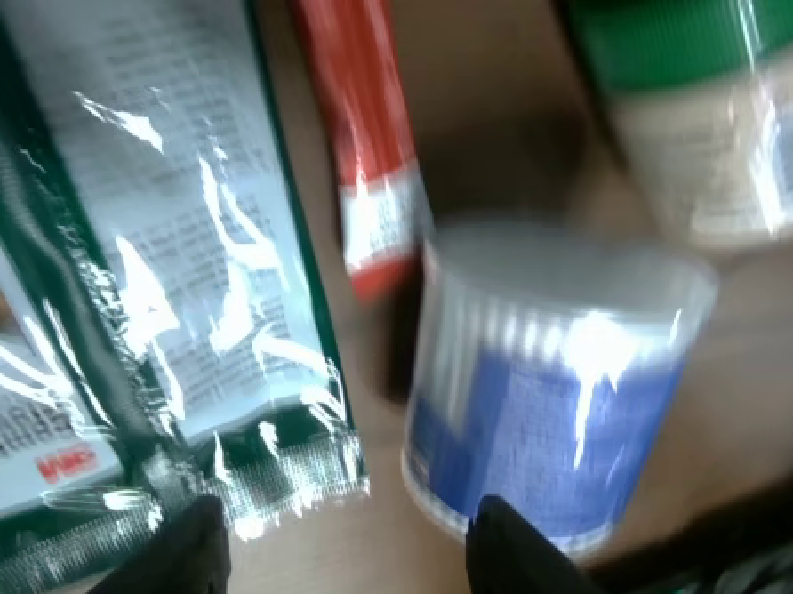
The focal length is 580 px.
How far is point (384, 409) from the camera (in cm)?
22.0
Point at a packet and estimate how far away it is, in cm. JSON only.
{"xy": [54, 347], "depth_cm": 14.8}
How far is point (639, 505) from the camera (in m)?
0.32
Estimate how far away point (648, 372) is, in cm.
14.7
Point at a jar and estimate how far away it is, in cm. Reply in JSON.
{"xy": [564, 319], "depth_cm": 13.9}
